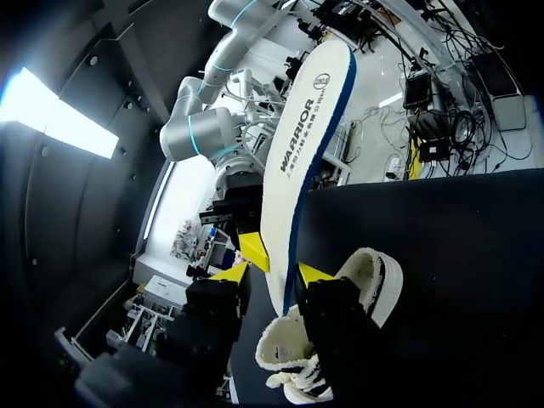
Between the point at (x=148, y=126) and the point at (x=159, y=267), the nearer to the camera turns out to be the point at (x=148, y=126).
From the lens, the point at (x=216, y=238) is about 14 feet away.
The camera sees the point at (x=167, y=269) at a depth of 13 feet.
